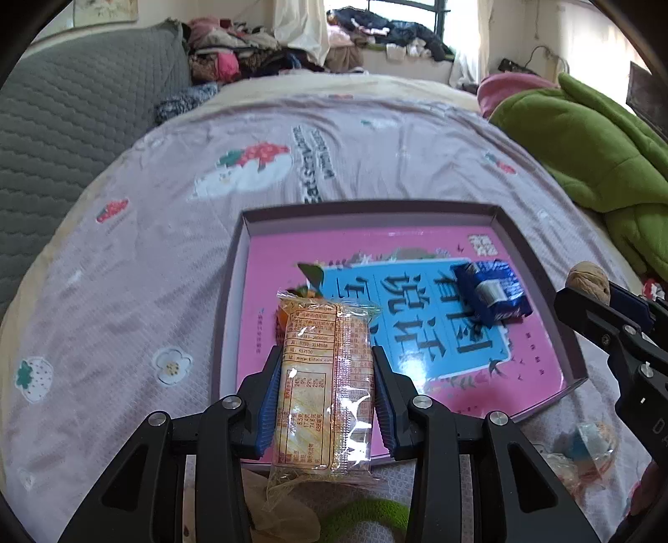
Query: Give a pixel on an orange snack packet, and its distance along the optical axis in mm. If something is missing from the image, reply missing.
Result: column 326, row 376, 98 millimeters
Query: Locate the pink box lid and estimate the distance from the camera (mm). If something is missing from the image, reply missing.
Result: column 276, row 267, 234 millimeters
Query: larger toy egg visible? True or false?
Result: false
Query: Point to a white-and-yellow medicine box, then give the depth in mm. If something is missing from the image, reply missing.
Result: missing
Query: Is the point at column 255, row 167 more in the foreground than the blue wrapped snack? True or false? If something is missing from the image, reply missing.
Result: false
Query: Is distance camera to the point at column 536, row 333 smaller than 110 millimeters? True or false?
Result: false
